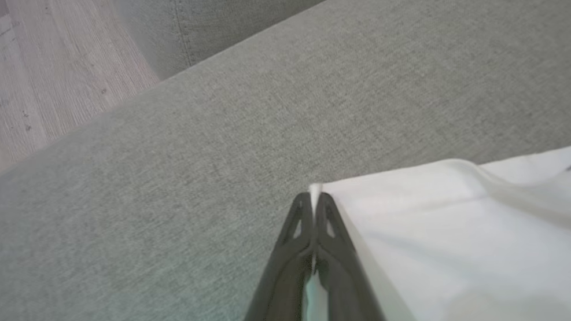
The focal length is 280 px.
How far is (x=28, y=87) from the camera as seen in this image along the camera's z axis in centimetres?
62.0

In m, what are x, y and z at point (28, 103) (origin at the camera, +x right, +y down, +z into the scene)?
(-0.519, -0.116, 0.607)

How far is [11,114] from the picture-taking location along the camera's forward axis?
0.60 m

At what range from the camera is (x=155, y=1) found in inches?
9.50

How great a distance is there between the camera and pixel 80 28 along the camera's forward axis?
66.1 centimetres

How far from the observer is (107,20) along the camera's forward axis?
66.3 centimetres

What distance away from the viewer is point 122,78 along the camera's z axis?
60.8 centimetres

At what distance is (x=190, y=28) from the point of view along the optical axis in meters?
0.24

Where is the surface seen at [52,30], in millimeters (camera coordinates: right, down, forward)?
(-514, -286, 667)

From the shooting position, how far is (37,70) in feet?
2.08

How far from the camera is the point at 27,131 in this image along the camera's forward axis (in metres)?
0.58

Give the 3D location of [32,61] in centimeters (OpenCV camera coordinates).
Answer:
(-53.9, -21.2, 64.3)
